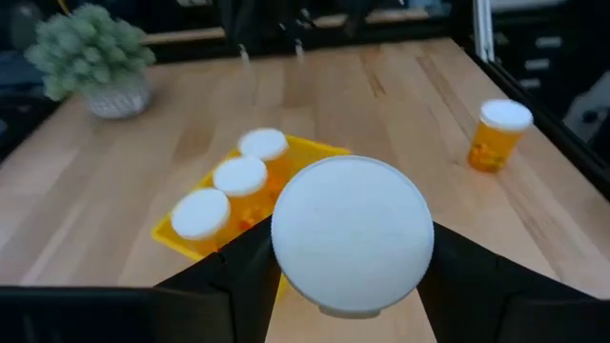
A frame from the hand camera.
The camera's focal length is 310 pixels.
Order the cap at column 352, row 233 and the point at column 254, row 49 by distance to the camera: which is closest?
cap at column 352, row 233
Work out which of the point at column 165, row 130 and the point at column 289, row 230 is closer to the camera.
point at column 289, row 230
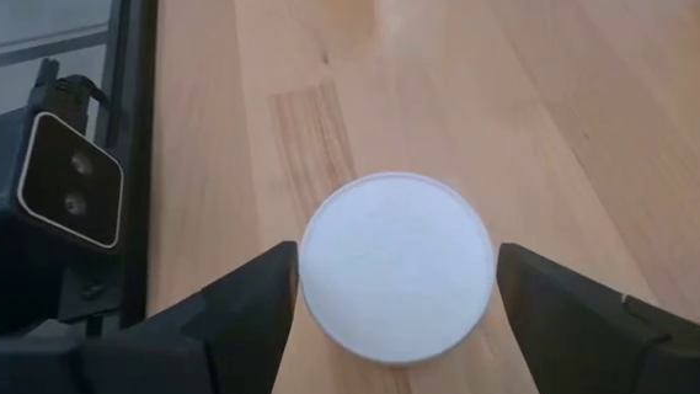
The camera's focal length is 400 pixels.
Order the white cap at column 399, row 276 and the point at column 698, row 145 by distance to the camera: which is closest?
white cap at column 399, row 276
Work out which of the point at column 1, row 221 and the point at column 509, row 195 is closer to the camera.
point at column 1, row 221
